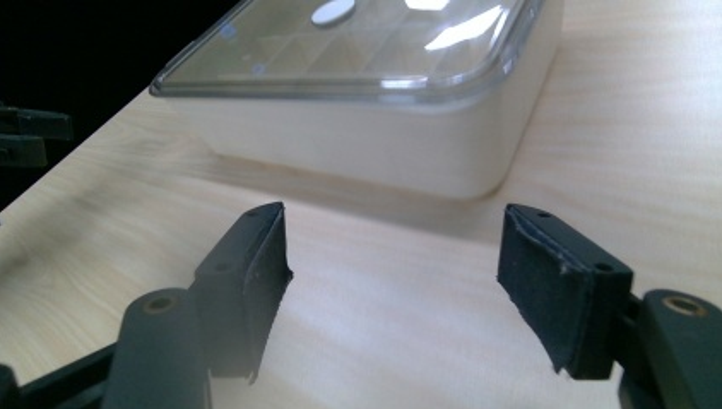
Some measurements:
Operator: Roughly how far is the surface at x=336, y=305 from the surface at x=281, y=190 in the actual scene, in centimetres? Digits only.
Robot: 12
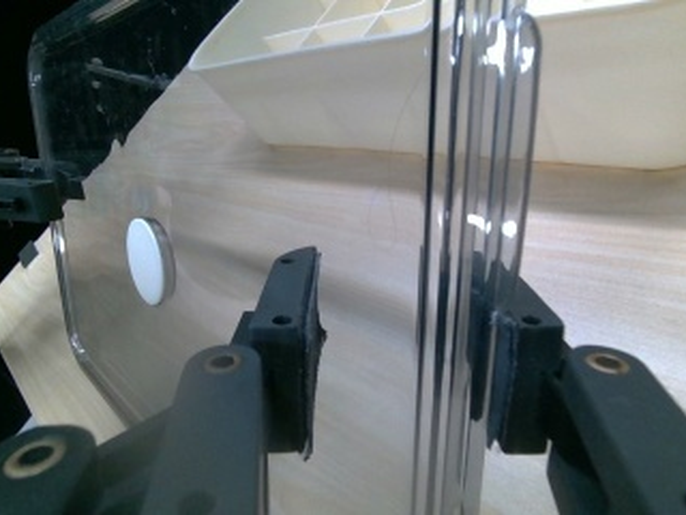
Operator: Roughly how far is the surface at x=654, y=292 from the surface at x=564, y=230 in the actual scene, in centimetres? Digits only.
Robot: 4
